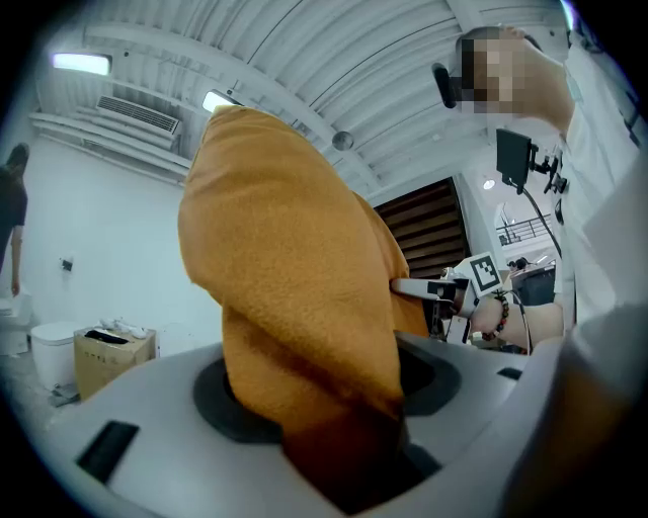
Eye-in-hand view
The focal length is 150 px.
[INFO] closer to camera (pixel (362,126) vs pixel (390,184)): pixel (362,126)
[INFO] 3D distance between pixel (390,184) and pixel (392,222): 73 centimeters
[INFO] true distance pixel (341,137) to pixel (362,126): 48 centimeters
